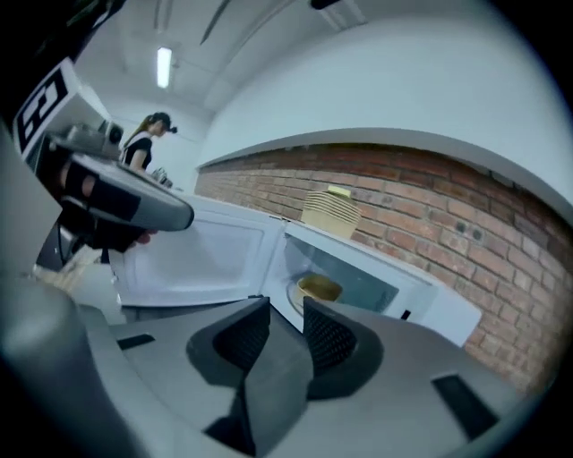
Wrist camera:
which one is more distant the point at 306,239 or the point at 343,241 The point at 306,239
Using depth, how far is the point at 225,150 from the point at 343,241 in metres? 1.567 meters
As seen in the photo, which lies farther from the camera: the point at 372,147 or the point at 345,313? The point at 372,147
